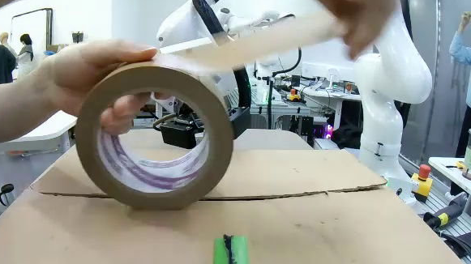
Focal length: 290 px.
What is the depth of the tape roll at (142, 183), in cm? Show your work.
Actual span ≈ 11.3 cm
Edges: (83, 106), (227, 168)
Apparent span = √((227 − 83)² + (168 − 106)²) = 157 px
Distance = focal length × actual span / apparent span = 290 × 11.3 / 157 = 20.9 cm
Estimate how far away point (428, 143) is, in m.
3.071
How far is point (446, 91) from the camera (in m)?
2.562
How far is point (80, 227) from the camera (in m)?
0.175
